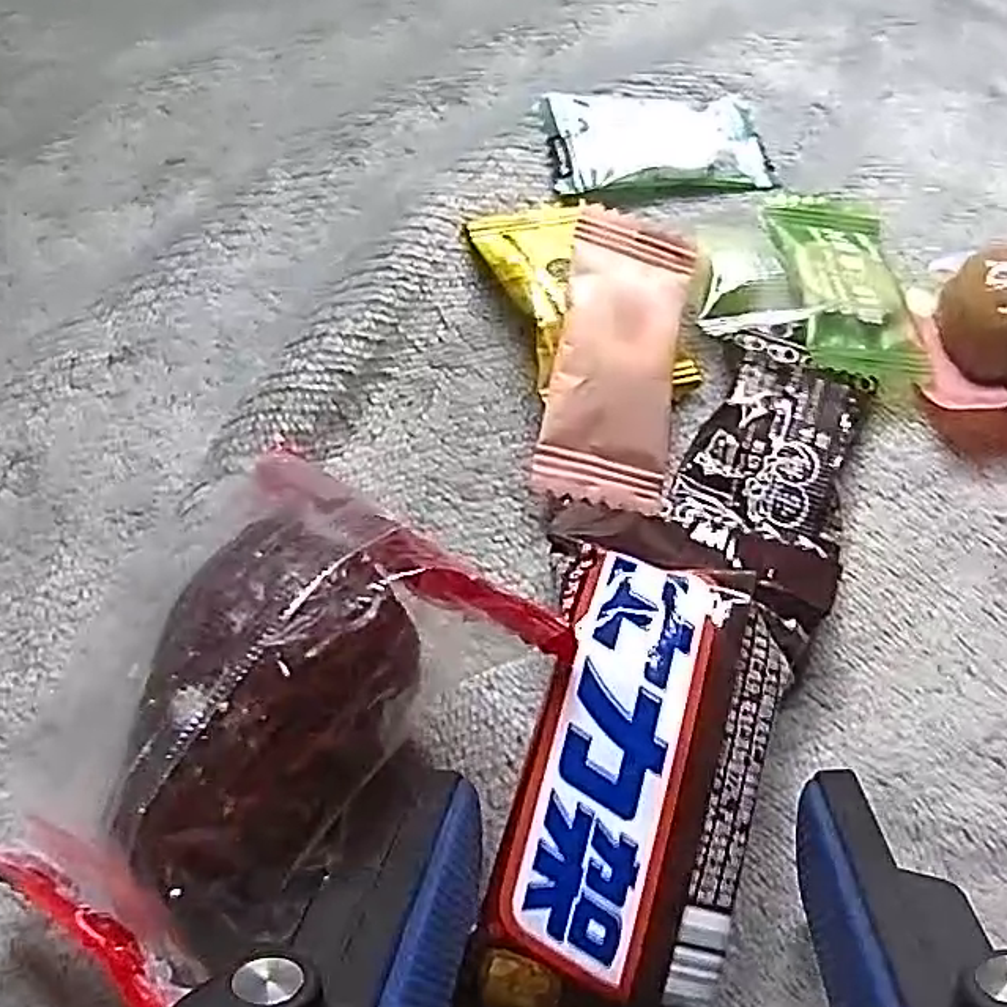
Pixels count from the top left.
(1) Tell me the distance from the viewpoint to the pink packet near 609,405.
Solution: Looks like 147 mm.
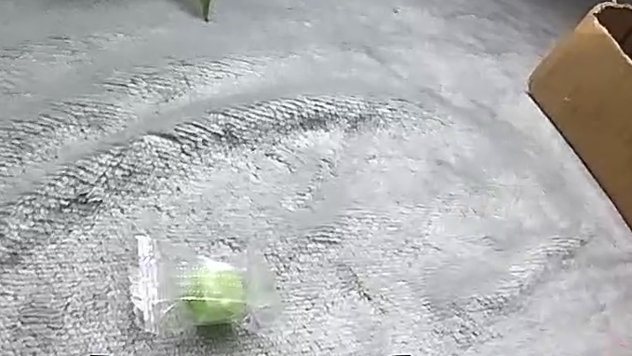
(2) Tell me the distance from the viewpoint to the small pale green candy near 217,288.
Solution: Looks like 142 mm.
